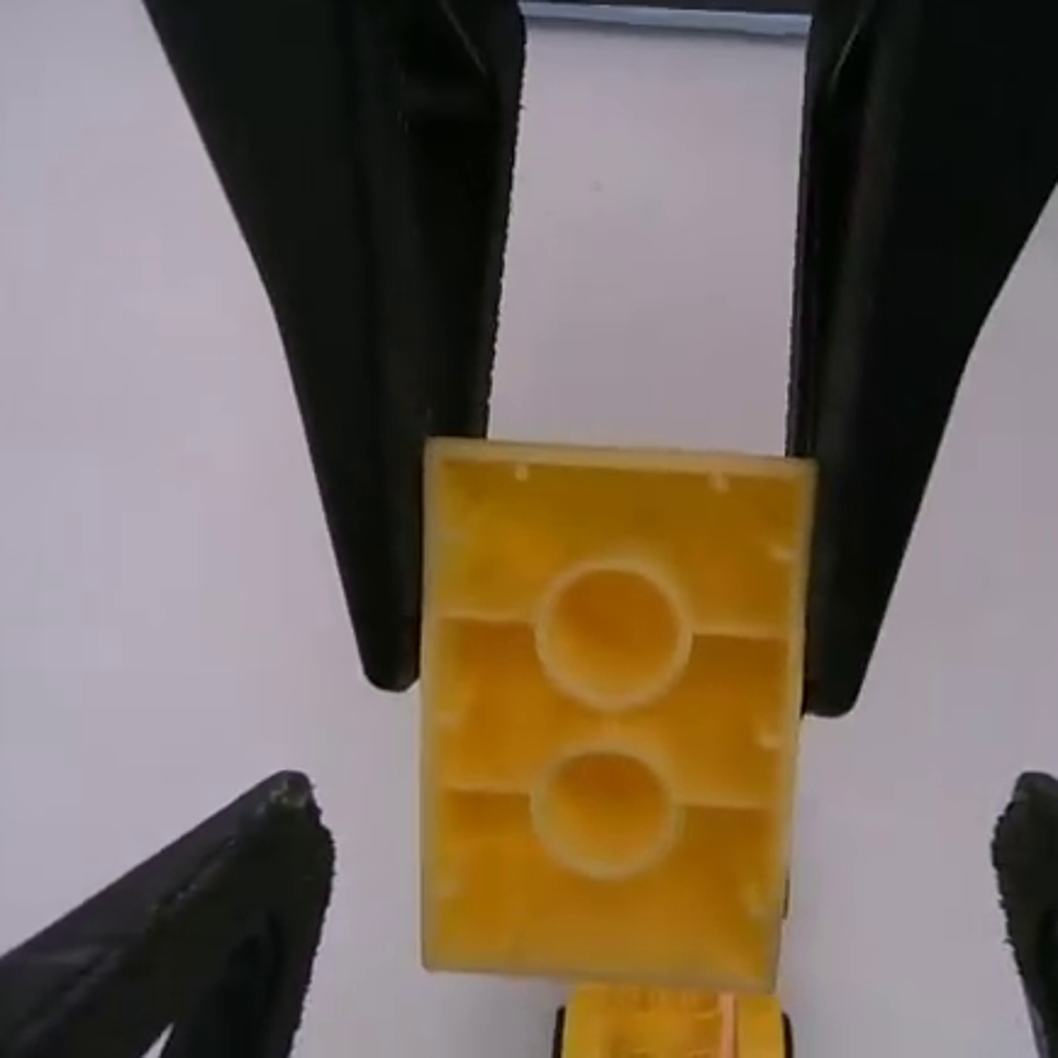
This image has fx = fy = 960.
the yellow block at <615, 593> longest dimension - 0.048 metres
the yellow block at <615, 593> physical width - 0.032 metres
